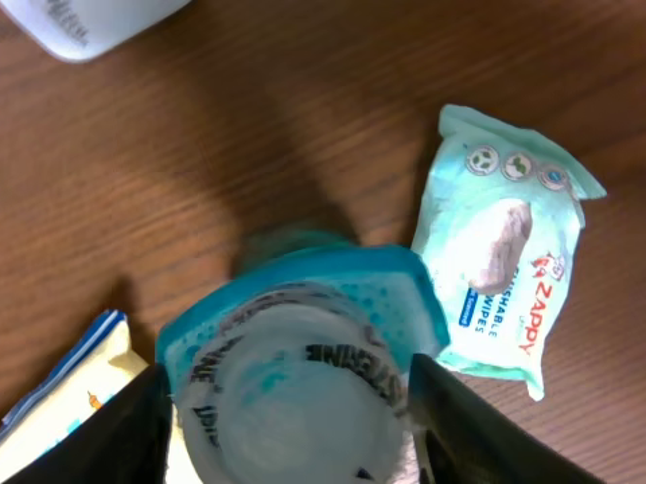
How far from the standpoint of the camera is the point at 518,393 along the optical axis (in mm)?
233

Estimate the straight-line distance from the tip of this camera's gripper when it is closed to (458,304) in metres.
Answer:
0.13

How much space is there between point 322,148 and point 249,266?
7.4 centimetres

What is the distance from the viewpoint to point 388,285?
0.10 metres

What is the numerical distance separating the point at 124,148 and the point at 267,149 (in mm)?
79

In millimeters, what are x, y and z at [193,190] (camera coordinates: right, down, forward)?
(-70, -28, 231)

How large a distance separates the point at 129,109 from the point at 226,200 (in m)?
0.07

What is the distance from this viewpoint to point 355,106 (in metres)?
0.23

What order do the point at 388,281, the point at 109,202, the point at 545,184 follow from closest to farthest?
the point at 388,281, the point at 545,184, the point at 109,202

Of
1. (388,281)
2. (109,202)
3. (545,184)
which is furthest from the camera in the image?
(109,202)

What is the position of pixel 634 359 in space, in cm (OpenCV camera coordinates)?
(15.6, 5.9, 23.5)

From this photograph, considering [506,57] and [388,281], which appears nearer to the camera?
[388,281]

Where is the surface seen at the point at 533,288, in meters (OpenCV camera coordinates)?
(0.092, 0.020, 0.200)

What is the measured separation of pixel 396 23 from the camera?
0.777 ft

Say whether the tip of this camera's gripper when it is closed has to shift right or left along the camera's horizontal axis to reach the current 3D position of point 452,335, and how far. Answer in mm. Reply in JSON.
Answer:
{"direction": "right", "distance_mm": 67}

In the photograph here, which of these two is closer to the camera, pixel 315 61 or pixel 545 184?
pixel 545 184

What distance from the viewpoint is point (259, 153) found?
0.23 m

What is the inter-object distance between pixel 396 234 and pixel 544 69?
0.380 ft

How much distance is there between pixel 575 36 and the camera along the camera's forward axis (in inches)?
9.41

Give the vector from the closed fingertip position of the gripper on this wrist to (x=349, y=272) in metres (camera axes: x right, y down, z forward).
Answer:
(0.015, -0.028, 0.004)

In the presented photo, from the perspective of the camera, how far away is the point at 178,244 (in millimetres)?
229

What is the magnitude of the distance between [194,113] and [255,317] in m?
0.20

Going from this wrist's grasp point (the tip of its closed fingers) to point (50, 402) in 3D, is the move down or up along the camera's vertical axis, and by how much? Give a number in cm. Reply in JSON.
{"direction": "down", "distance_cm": 4.3}

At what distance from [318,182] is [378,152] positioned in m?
0.04

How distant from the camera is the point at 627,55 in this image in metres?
0.24

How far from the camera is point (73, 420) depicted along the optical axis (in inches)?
7.51

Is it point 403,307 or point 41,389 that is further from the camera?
point 41,389
